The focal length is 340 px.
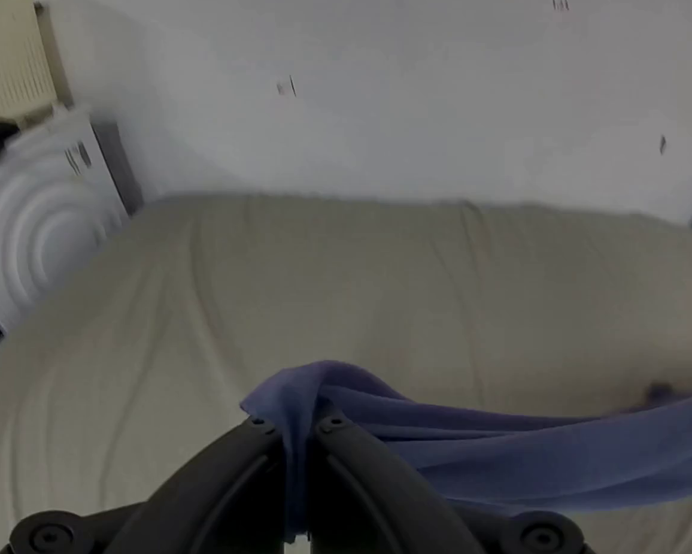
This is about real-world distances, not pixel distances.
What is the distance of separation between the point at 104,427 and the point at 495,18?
97.7 centimetres

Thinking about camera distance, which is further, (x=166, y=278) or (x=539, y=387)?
(x=166, y=278)

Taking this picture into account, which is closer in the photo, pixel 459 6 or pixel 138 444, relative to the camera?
pixel 138 444

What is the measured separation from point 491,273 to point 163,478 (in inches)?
19.13

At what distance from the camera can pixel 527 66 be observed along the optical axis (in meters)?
0.601

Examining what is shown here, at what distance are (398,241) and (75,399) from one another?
1.710ft

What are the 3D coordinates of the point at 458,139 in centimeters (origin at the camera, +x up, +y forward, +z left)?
(32.3, 75.2, -27.8)

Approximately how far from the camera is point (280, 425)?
0.299ft

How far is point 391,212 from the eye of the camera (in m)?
0.601

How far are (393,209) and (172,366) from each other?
17.57 inches

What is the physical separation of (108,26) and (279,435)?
117.7 centimetres

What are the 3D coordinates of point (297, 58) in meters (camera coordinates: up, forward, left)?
(0.516, 0.691, 0.101)

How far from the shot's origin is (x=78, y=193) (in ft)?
2.469

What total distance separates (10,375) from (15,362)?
0.087ft

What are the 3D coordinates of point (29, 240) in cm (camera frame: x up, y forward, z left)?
(8.1, 60.8, 80.5)

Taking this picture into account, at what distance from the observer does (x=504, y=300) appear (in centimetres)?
43.5

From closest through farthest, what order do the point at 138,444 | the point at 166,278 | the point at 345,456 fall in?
the point at 345,456
the point at 138,444
the point at 166,278

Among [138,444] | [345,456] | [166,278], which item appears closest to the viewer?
[345,456]

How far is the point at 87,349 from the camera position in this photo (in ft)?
1.240

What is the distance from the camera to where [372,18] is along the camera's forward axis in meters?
0.604

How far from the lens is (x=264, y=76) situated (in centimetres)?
72.9

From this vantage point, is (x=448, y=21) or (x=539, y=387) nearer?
(x=539, y=387)

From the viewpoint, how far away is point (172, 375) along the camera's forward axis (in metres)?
0.359
